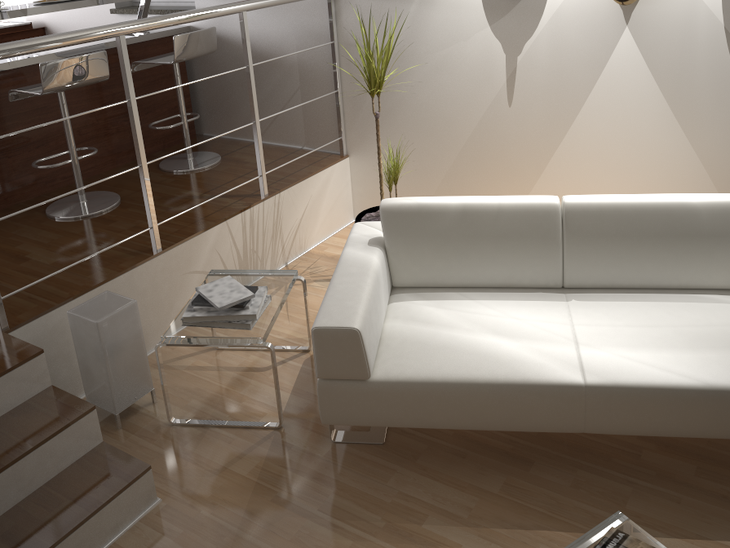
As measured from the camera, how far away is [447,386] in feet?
8.02

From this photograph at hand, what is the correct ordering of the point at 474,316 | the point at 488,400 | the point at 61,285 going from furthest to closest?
the point at 61,285, the point at 474,316, the point at 488,400

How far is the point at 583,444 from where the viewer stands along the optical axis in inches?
106

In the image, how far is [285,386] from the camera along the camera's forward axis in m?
3.14

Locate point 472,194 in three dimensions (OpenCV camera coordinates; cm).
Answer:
(62, -45, 408)

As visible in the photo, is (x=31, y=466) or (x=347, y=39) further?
(x=347, y=39)

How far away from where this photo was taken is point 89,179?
4365 millimetres

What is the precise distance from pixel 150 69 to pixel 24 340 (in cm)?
233

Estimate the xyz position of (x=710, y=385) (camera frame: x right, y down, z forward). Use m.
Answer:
(1.09, 0.35, 2.32)

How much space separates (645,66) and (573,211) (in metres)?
0.99

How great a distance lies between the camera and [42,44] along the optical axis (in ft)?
8.56

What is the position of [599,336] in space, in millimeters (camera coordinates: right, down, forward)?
(825, 215, 2563)

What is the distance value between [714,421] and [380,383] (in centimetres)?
106

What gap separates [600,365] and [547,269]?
537 mm

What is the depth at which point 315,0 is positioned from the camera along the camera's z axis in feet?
13.4

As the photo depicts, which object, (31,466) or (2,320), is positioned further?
(2,320)

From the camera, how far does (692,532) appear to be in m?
2.32

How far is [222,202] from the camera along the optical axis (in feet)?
12.6

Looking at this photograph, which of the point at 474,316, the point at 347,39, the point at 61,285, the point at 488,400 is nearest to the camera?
the point at 488,400

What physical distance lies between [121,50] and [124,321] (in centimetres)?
112

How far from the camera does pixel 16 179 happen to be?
4.02m

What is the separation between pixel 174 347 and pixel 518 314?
165 centimetres
